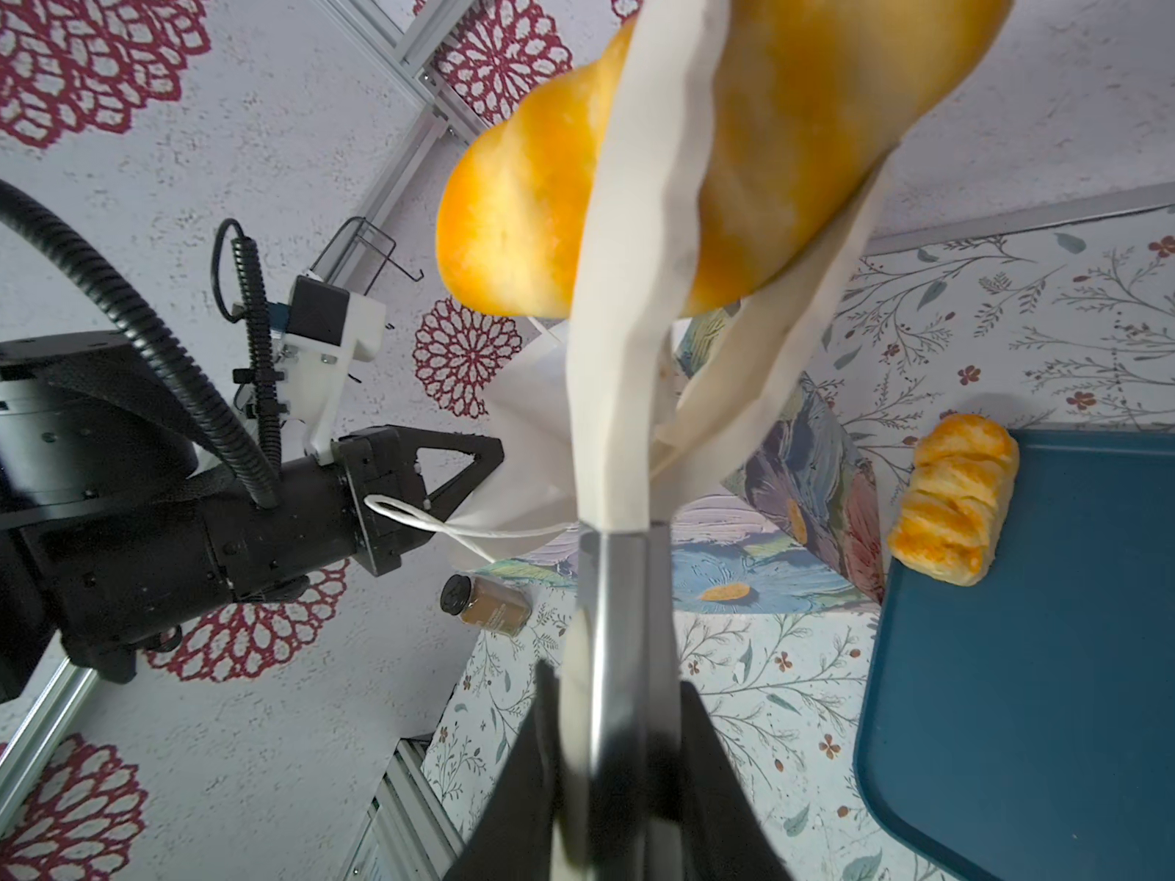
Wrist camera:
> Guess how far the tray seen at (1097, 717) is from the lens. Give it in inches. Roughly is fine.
11 in or so.
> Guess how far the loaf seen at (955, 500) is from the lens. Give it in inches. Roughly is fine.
13 in or so.
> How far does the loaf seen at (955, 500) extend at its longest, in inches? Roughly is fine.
I'd guess 4 in.
